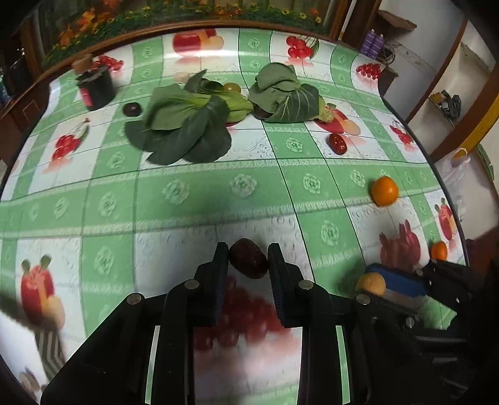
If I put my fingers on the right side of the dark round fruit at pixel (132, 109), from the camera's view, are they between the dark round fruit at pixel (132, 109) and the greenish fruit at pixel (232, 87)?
yes

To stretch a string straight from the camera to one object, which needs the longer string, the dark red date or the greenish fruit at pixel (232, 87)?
the greenish fruit

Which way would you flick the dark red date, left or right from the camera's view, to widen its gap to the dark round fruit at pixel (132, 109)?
right

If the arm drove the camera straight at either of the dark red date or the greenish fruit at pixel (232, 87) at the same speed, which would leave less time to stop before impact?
the dark red date

